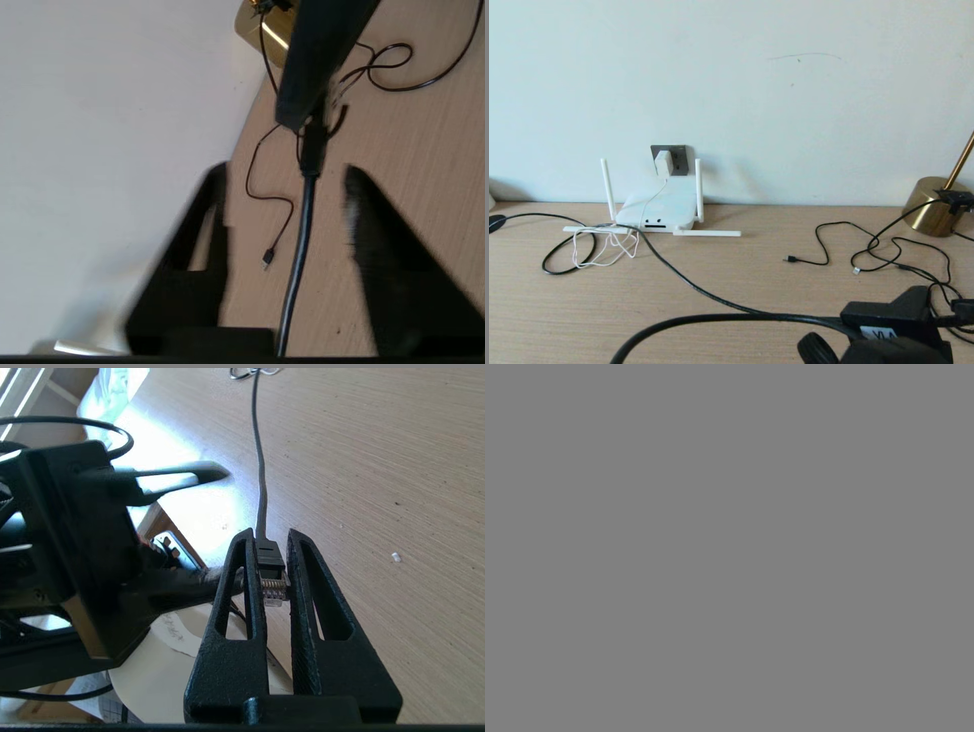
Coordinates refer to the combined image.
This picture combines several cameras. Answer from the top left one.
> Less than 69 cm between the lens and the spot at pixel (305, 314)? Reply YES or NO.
YES.
